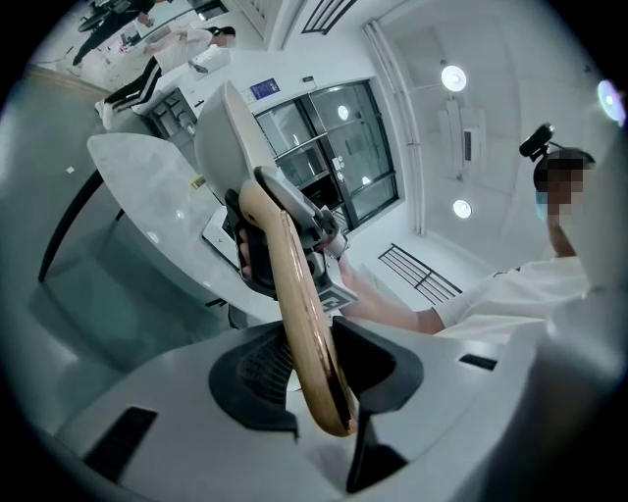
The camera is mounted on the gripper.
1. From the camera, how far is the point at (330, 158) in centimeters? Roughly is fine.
The camera's distance to the point at (330, 158) comes out to 302 centimetres.
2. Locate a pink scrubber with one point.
I can't answer that: there isn't a pink scrubber in the photo.
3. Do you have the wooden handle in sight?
yep
